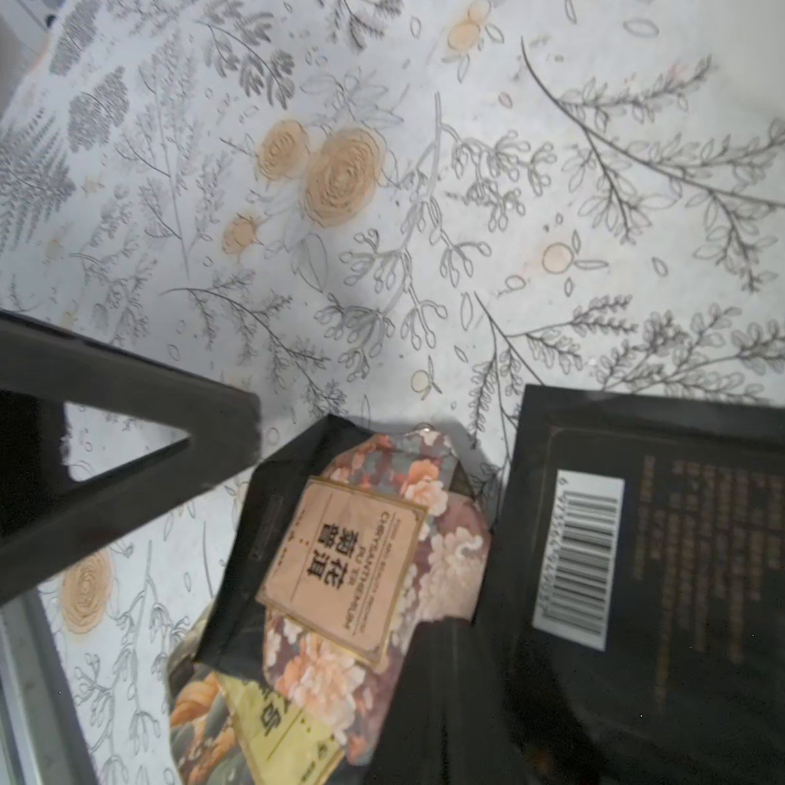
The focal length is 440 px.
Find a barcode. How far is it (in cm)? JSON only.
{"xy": [580, 551], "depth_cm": 10.6}
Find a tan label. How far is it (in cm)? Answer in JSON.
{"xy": [336, 574], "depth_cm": 12.1}
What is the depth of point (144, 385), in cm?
9.7
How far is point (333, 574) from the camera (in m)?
0.12
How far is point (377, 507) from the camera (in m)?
0.12
